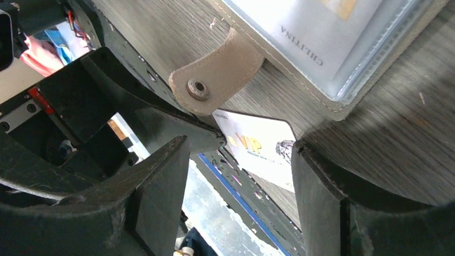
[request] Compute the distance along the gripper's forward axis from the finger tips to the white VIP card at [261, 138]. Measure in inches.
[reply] 0.7
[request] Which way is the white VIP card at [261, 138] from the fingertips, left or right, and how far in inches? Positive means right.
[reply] 0.5
